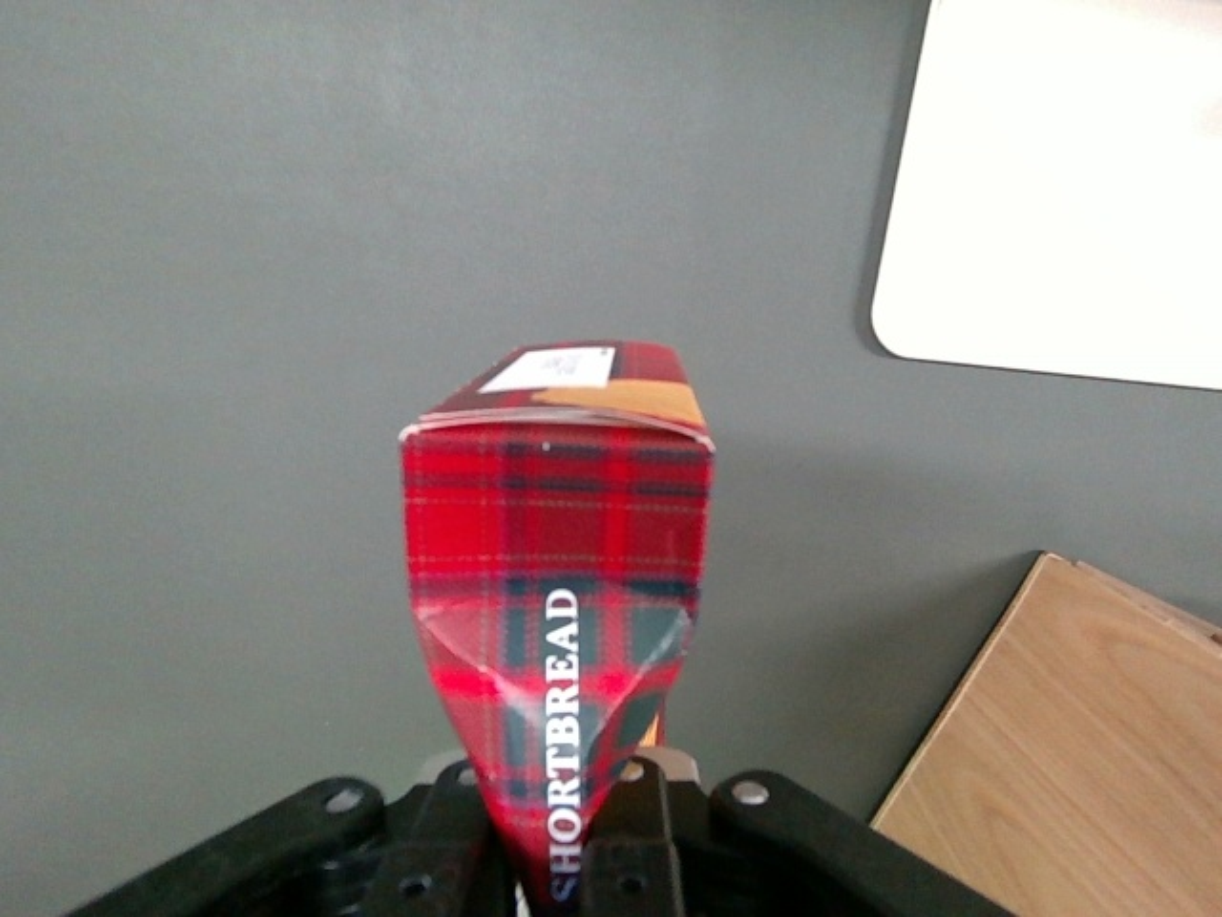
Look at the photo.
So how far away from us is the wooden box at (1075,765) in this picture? Approximately 52.2 centimeters
